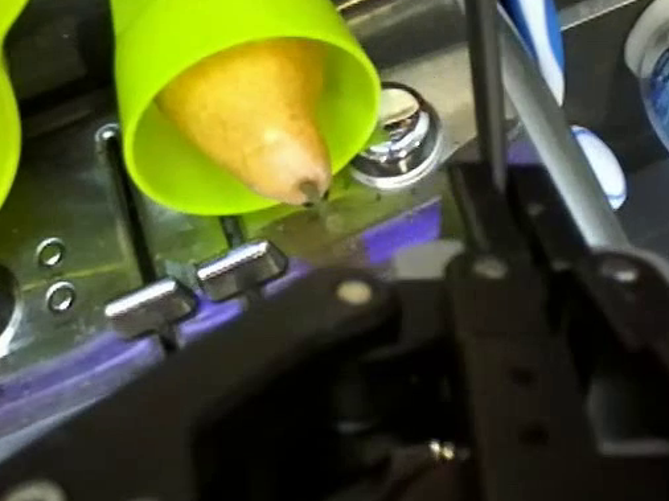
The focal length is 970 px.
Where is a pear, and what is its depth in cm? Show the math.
Position in the image: (237, 102)
Opposite edges: (238, 45), (248, 186)
Size in pixels = √((248 - 238)² + (186 - 45)²) = 141 px
True size ≈ 4.3 cm
Depth = focal length × true size / size in pixels = 970 × 4.3 / 141 = 29.6 cm
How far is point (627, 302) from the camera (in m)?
0.12
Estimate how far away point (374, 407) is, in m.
0.12
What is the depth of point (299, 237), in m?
0.34
